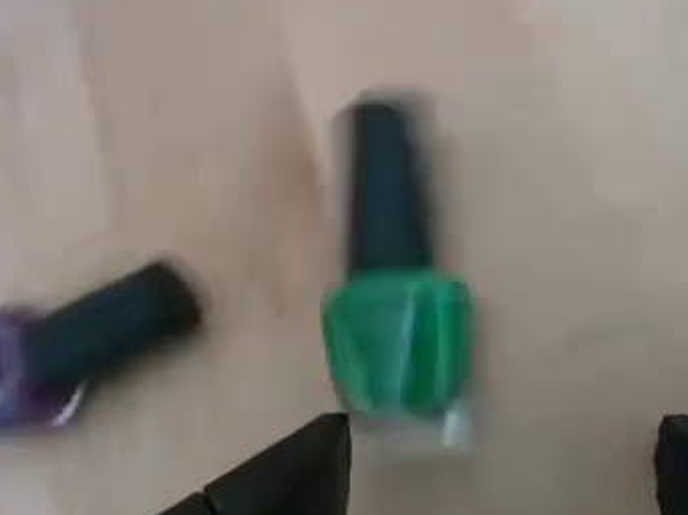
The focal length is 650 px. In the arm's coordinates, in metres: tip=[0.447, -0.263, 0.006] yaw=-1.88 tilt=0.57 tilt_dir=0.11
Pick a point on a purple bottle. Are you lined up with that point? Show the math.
Purple bottle: at (5, 383)
Where the gripper would land: (499, 433)
Offset right in the image: about -0.087 m
Offset up in the image: about 0.008 m
Image right, in the arm's axes = (cos(yaw), sin(yaw)) = (cos(-1.88), sin(-1.88)) = (-0.304, -0.953)
Image up, in the arm's axes = (-sin(yaw), cos(yaw)) = (0.953, -0.304)
Move = offset right * image right + offset up * image up = -0.087 * (-0.304, -0.953) + 0.008 * (0.953, -0.304) = (0.034, 0.080) m
New position = tip + move = (0.447, -0.263) + (0.034, 0.080) = (0.481, -0.183) m
Distance to move = sqrt(0.034^2 + 0.080^2) = 0.087 m
Lined up (within 0.02 m)? 0.087 >= 0.02, so no
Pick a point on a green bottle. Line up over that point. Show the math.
Green bottle: at (399, 310)
Where the gripper would land: (499, 433)
Offset right in the image: about -0.011 m
Offset up in the image: about 0.018 m
Image right, in the arm's axes = (cos(yaw), sin(yaw)) = (cos(-1.88), sin(-1.88)) = (-0.304, -0.953)
Image up, in the arm's axes = (-sin(yaw), cos(yaw)) = (0.953, -0.304)
Move = offset right * image right + offset up * image up = -0.011 * (-0.304, -0.953) + 0.018 * (0.953, -0.304) = (0.020, 0.005) m
New position = tip + move = (0.447, -0.263) + (0.020, 0.005) = (0.467, -0.258) m
Distance to move = sqrt(0.020^2 + 0.005^2) = 0.021 m
Lined up before moving (within 0.02 m)? 0.021 >= 0.02, so no
